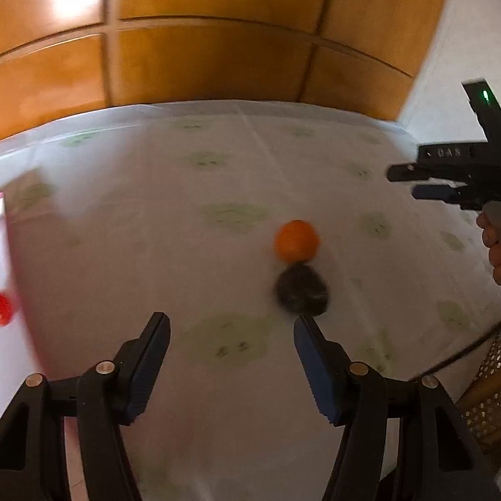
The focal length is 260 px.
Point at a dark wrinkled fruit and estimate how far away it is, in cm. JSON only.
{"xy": [301, 290], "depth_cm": 18.9}
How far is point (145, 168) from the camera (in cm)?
28.1
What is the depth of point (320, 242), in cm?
25.7
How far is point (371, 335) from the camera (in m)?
0.198
